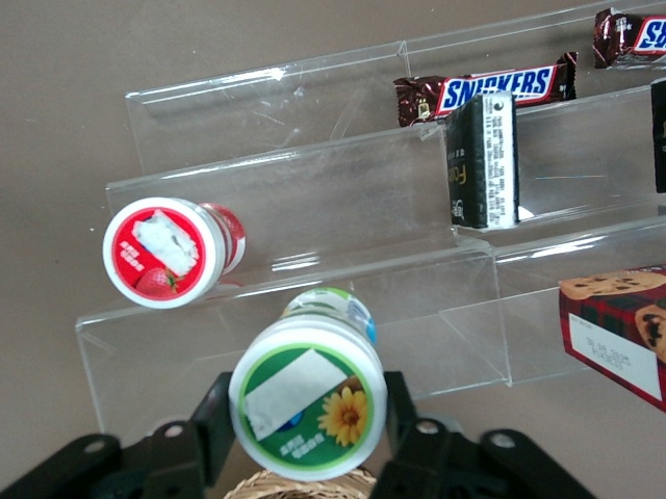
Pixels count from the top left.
Check whether the distance from the camera to the point at (600, 414) is below 89 cm. Return a boolean.
Answer:
True
Check whether the distance from the camera to the sunflower located at (344, 416) is below 10 cm. Return a boolean.
Answer:
False
Check whether the distance from the camera to the point at (599, 87) is below 50 cm. Return a boolean.
Answer:
True
Check whether the distance from the camera to the point at (394, 138) is below 20 cm. Return a boolean.
Answer:
False
Check whether the distance from the camera to the point at (635, 71) is below 20 cm. Return a boolean.
Answer:
False
Check whether the distance from the camera to the point at (606, 429) is below 80 cm. Return a boolean.
Answer:
True
Along the viewing direction, how far away is the point at (329, 150)?
Answer:
29.0 cm
